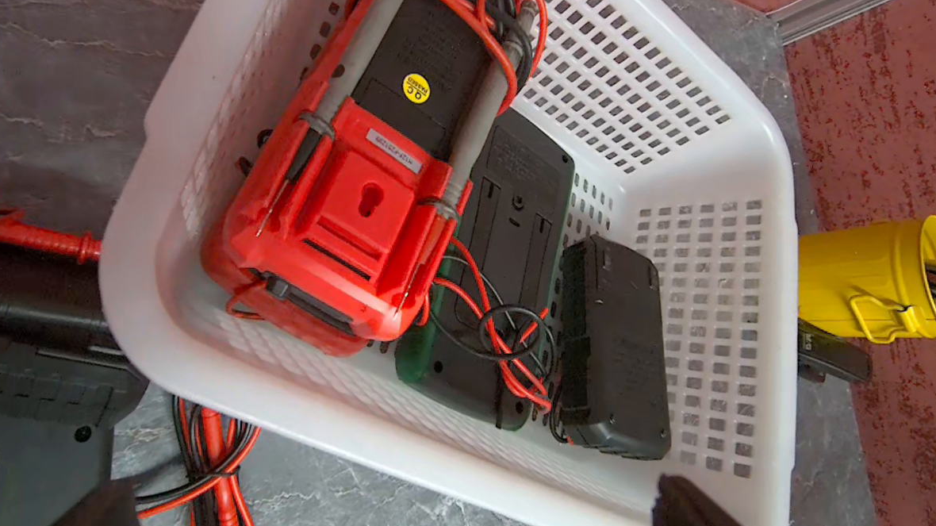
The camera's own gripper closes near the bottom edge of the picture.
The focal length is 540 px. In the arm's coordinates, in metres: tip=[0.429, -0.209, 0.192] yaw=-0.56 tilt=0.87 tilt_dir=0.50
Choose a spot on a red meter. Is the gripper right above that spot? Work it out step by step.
Red meter: pixel (358, 143)
Going straight down, the gripper lands at: (201, 420)
Offset right in the picture ~ 0.033 m
Offset up in the picture ~ 0.098 m
Picture right, in the arm's axes = (cos(yaw), sin(yaw)) = (cos(-0.56), sin(-0.56)) = (0.847, -0.531)
Picture up, in the arm's axes = (-sin(yaw), cos(yaw)) = (0.531, 0.847)
Move = offset right * picture right + offset up * picture up = 0.033 * (0.847, -0.531) + 0.098 * (0.531, 0.847) = (0.080, 0.065) m
Target = tip + move = (0.429, -0.209) + (0.080, 0.065) = (0.509, -0.144) m
Distance to move = sqrt(0.080**2 + 0.065**2) = 0.103 m
Lined up (within 0.02 m)? 0.103 >= 0.02, so no
